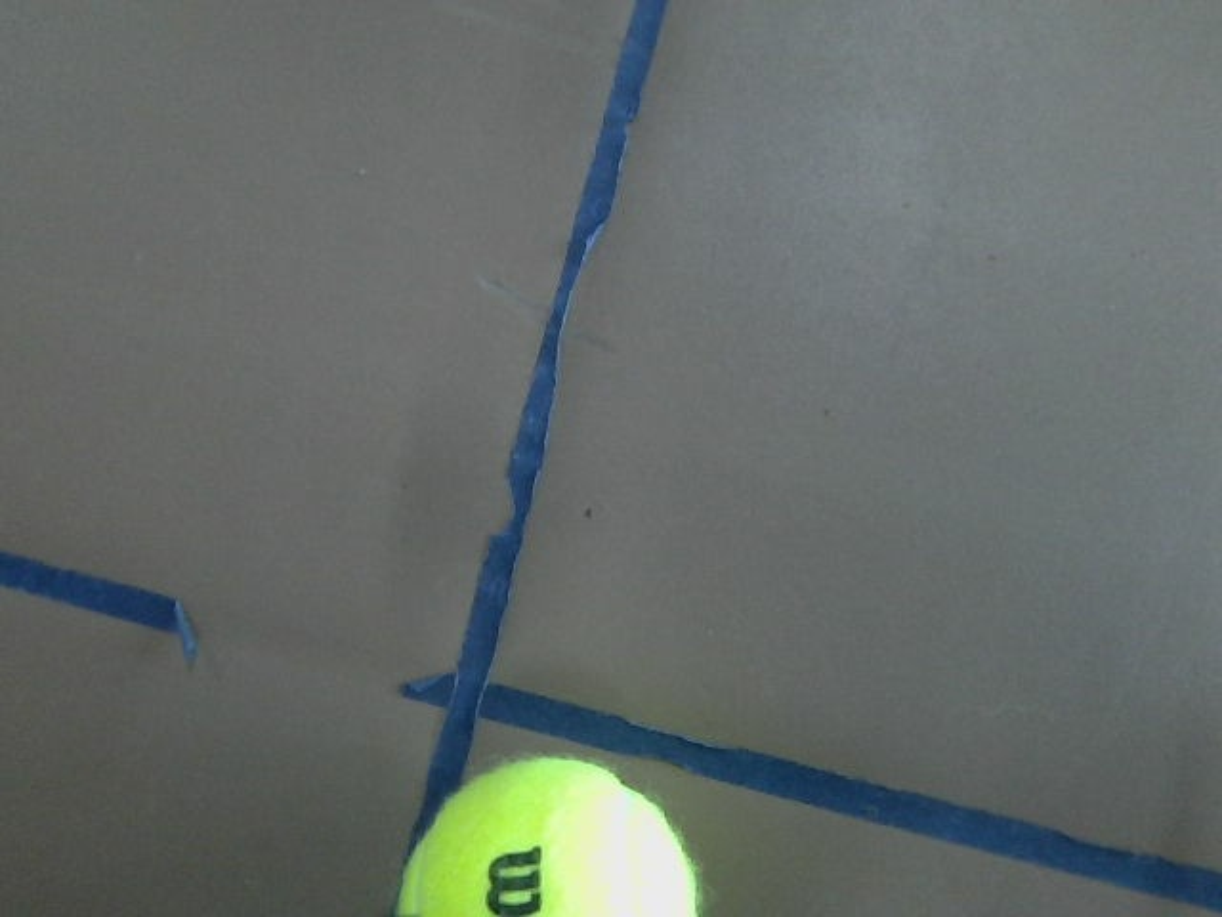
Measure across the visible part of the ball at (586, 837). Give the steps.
Actual span ≈ 5.8 cm
Endpoints: (422, 837), (676, 837)
Apparent span = 676 - 422 = 254 px
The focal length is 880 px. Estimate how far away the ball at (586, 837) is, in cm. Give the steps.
Distance from the camera = focal length · actual span / apparent span = 880 · 5.8 / 254 = 20.1 cm
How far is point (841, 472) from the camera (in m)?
0.252
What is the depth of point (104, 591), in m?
0.266
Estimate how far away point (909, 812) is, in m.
0.236
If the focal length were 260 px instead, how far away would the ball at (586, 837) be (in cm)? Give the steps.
Distance from the camera = focal length · actual span / apparent span = 260 · 5.8 / 254 = 5.9 cm
